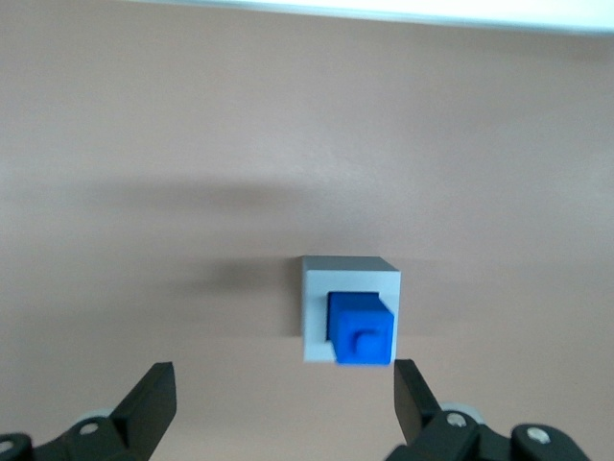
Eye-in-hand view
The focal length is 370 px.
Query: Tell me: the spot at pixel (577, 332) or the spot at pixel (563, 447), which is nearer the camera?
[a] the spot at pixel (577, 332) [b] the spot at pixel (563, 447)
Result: b
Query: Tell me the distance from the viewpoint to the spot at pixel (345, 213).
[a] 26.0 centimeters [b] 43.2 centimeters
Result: b
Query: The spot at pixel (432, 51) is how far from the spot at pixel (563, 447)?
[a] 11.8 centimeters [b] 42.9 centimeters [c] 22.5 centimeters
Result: b
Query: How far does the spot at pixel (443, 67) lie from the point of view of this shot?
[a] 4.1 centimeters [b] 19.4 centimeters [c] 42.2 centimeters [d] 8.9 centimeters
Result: c
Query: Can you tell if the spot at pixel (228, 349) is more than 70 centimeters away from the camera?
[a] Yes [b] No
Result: b
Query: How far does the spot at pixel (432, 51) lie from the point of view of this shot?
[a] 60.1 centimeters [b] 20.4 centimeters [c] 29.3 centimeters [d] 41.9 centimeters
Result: d
